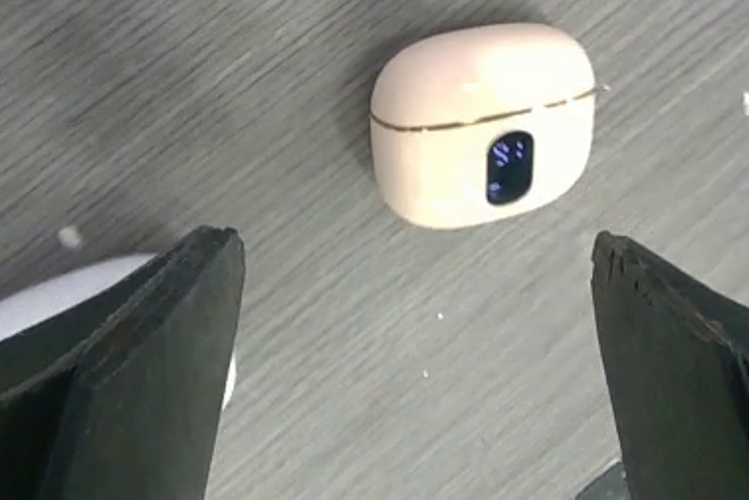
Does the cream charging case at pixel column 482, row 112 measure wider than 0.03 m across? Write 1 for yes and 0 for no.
1

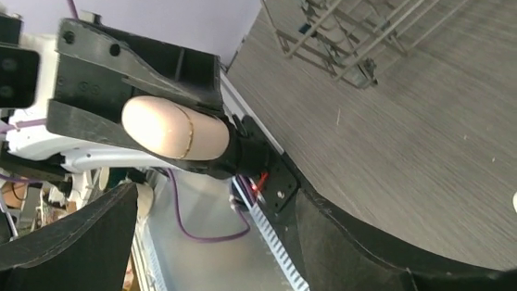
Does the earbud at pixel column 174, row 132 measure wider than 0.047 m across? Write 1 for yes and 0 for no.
0

